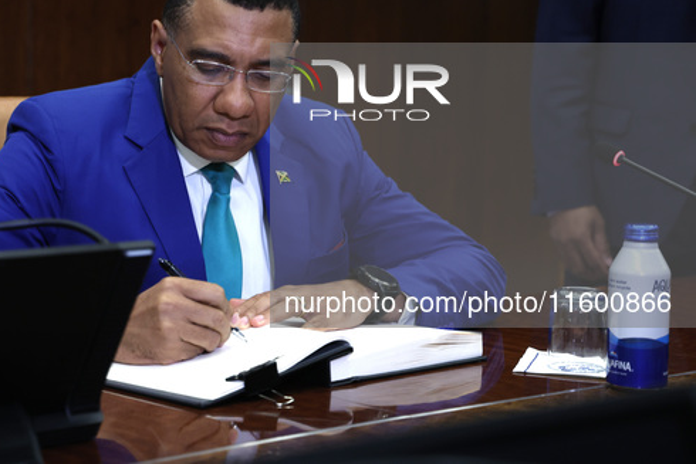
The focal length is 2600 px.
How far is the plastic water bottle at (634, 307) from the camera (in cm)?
314.9
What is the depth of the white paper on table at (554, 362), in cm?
332.7
